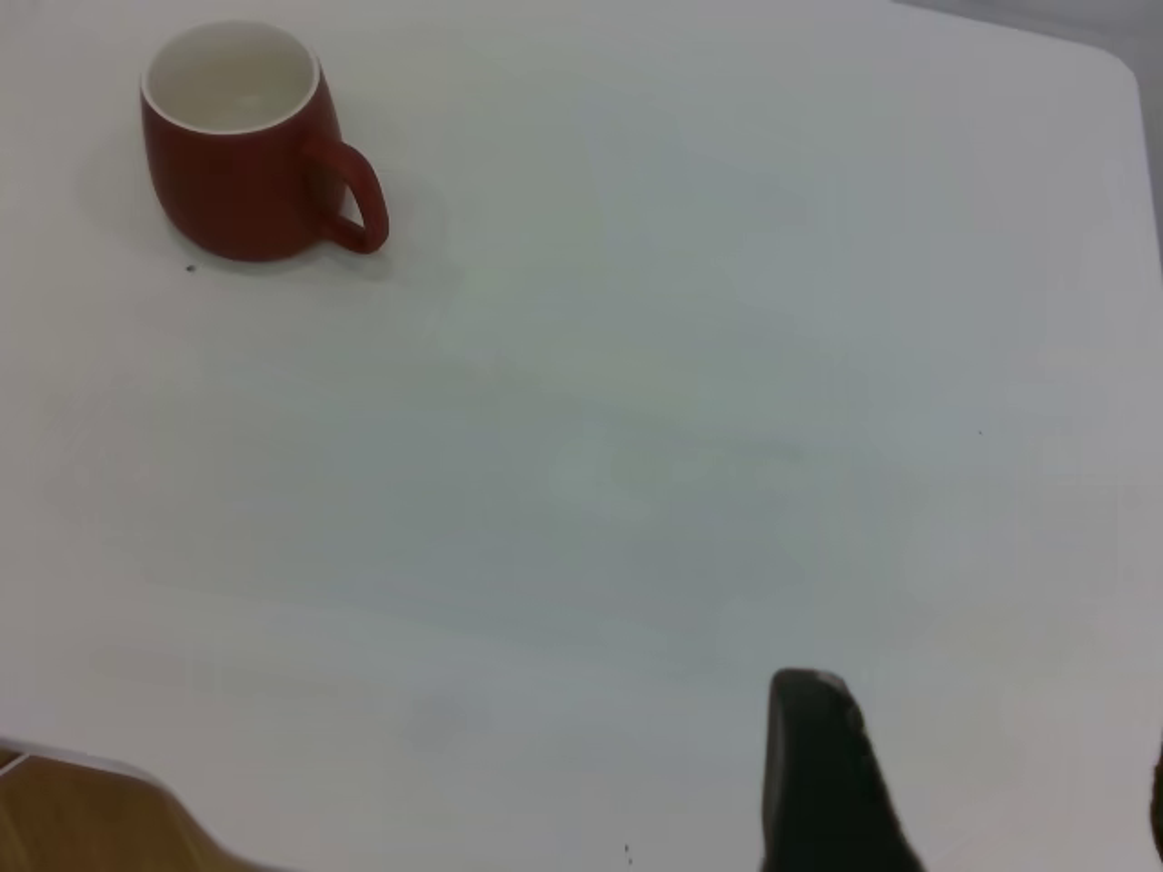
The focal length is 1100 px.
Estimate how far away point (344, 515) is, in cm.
51.4
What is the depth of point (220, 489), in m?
0.52
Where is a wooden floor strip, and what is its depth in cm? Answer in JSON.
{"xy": [73, 827], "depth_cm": 45.1}
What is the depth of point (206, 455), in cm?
52.4
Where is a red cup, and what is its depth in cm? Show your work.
Position in the image: (238, 146)
Endpoints: (147, 156), (340, 132)
Size in the image = sqrt((340 - 147)^2 + (156 - 132)^2) = 194 px
Physical size: about 9.2 cm
Depth = focal length * physical size / size in the image = 1100 * 9.2 / 194 = 52.2 cm
